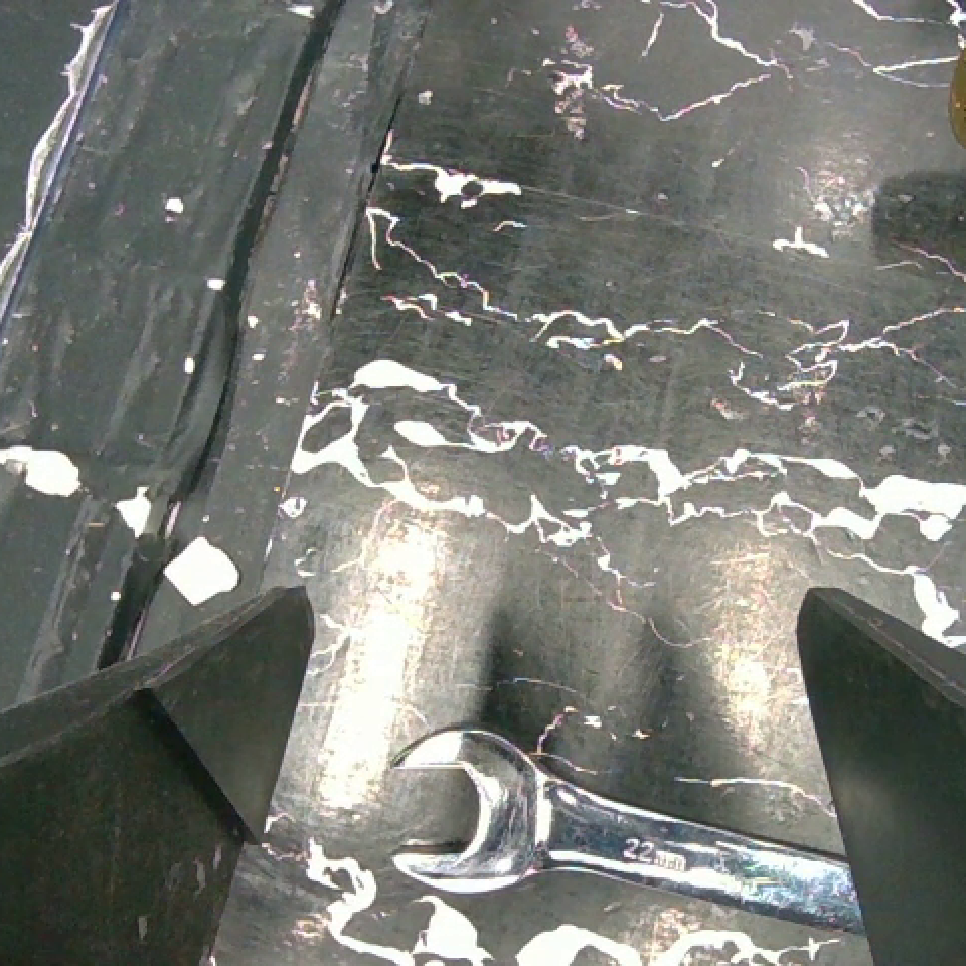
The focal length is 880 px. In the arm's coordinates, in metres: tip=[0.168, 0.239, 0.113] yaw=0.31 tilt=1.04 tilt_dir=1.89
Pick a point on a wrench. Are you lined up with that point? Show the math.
Wrench: pixel (552, 826)
Spot straight below the gripper: (556, 618)
Offset right in the picture: about -0.001 m
Offset up in the picture: about -0.056 m
Picture right, in the arm's axes = (cos(yaw), sin(yaw)) = (cos(0.31), sin(0.31)) = (0.952, 0.305)
Picture up, in the arm's axes = (-sin(yaw), cos(yaw)) = (-0.305, 0.952)
Move = offset right * picture right + offset up * picture up = -0.001 * (0.952, 0.305) + (-0.056) * (-0.305, 0.952) = (0.016, -0.054) m
New position = tip + move = (0.168, 0.239) + (0.016, -0.054) = (0.184, 0.185) m
Distance to move = sqrt(0.016^2 + (-0.054)^2) = 0.056 m
Lined up (within 0.02 m)? 0.056 >= 0.02, so no
